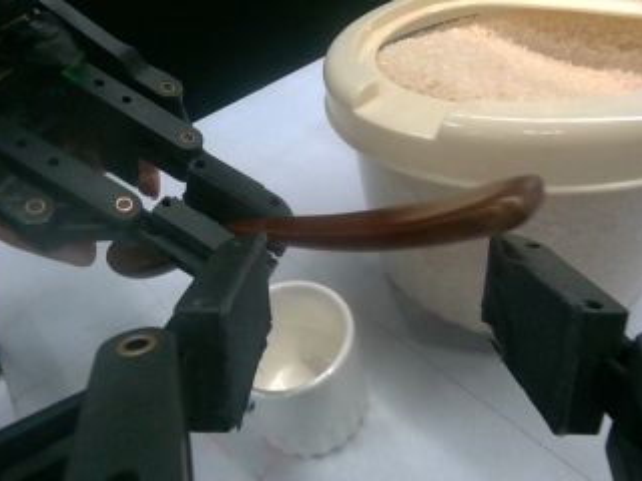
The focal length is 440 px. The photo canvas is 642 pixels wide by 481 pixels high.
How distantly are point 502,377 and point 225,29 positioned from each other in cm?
107.3

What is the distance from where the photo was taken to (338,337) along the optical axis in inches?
8.61

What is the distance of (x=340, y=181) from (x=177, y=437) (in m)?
0.358

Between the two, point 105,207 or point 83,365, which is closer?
point 105,207

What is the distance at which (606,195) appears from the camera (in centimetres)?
15.4

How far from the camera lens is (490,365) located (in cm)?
24.0

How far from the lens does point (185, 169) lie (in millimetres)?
151

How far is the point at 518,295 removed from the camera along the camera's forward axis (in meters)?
0.084

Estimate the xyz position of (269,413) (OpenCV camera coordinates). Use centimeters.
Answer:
(-2.2, 7.4, 18.7)

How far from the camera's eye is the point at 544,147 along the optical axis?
13.8 cm

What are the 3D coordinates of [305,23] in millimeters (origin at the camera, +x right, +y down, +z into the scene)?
(-37, -549, 1097)

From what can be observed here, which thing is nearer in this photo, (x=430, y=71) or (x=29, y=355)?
(x=430, y=71)

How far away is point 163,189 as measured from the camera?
0.443m

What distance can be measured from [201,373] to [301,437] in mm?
149

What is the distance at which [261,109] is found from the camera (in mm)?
534

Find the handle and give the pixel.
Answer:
(396, 227)

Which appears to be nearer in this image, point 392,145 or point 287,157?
point 392,145

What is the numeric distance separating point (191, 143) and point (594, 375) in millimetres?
129

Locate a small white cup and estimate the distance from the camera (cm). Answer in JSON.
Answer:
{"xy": [305, 365], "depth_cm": 25.0}
